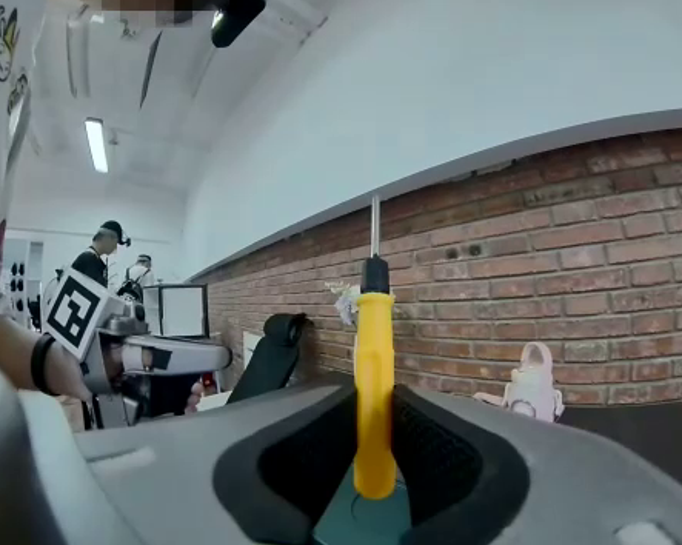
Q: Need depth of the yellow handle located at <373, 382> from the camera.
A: 10 centimeters
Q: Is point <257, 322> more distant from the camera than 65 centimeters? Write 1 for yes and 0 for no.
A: 1
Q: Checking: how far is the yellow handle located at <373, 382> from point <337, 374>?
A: 93 centimeters
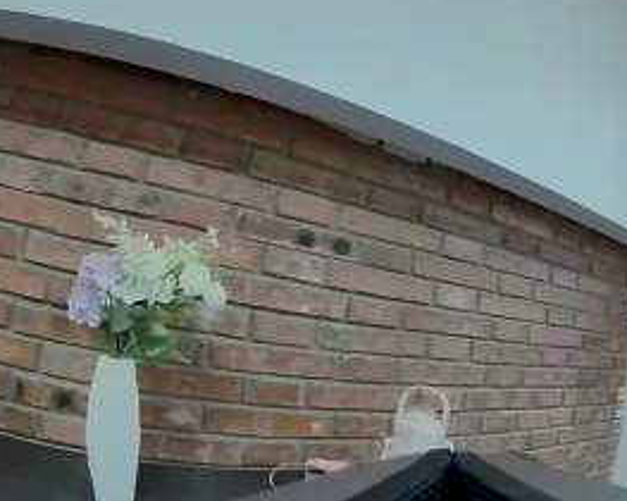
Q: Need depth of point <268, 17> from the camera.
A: 58 centimeters
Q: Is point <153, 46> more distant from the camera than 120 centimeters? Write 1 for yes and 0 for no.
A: 0
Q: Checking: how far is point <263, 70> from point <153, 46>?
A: 18 centimeters
